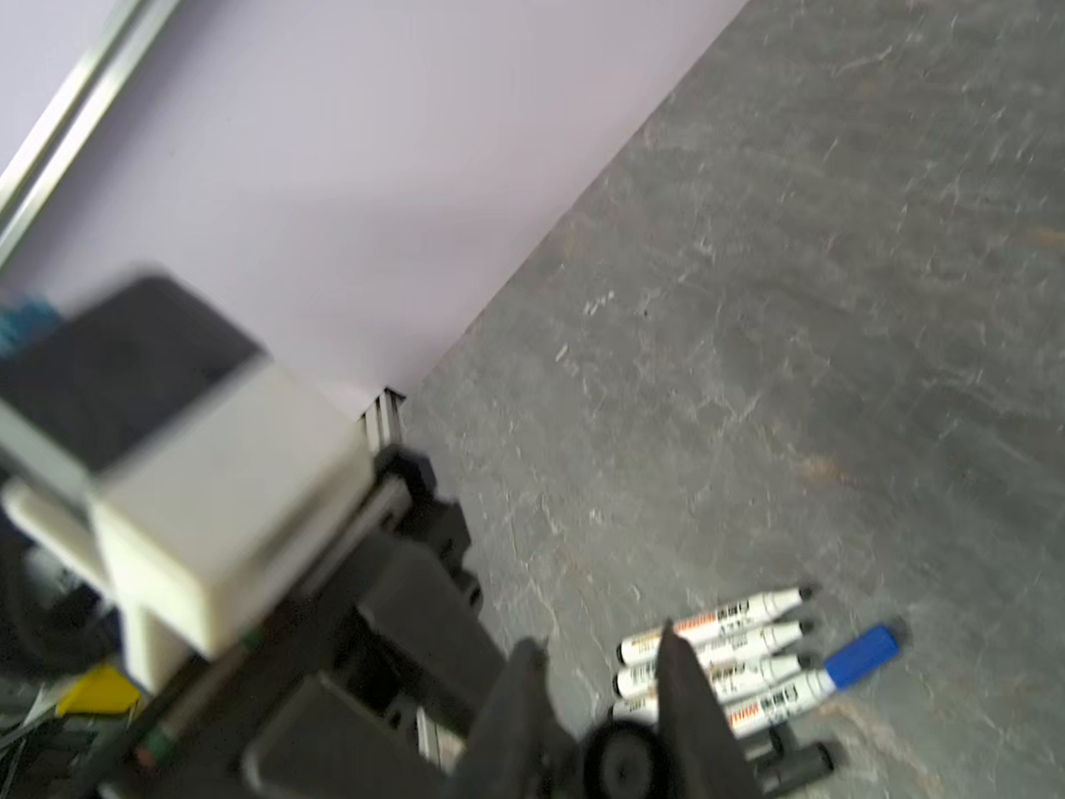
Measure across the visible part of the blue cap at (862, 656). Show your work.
Actual span ≈ 3.5 cm
Edges: (830, 678), (893, 636)
Span in the image = √((893 - 830)² + (678 - 636)²) = 76 px
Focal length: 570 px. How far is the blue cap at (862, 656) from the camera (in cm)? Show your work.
Distance = focal length × actual span / span in the image = 570 × 3.5 / 76 = 26.2 cm
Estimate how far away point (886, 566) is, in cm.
29.0
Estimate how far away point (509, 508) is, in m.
0.493
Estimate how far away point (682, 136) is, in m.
0.567
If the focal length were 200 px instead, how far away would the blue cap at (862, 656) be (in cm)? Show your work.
Distance = focal length × actual span / span in the image = 200 × 3.5 / 76 = 9.2 cm
